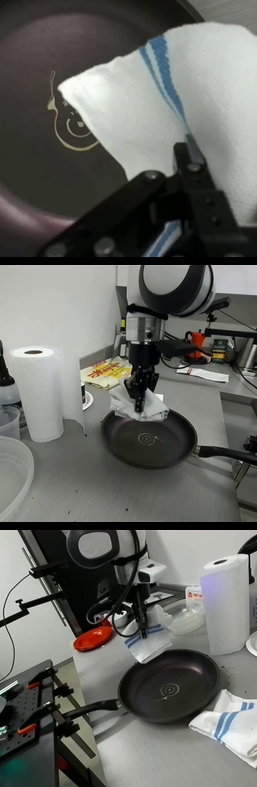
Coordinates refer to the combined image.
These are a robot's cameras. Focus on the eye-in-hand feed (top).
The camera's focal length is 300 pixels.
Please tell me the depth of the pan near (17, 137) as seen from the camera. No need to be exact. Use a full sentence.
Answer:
The estimated depth of the pan near (17, 137) from the camera is 34 centimeters.
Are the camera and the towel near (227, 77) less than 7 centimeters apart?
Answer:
no
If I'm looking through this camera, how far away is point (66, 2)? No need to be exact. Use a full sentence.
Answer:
In this image, the depth of point (66, 2) is roughly 30 centimeters.
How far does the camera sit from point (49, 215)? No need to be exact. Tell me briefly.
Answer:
The camera sees point (49, 215) at a depth of 36 centimeters.
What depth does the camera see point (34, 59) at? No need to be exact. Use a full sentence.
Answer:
From the look of it, point (34, 59) is 32 centimeters from the camera.
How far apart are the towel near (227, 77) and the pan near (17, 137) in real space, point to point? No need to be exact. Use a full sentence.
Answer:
distance from the towel near (227, 77) to the pan near (17, 137) is roughly 27 centimeters
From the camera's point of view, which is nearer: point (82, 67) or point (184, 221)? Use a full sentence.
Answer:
In the depth comparison of point (82, 67) and point (184, 221), the closer one is point (184, 221).
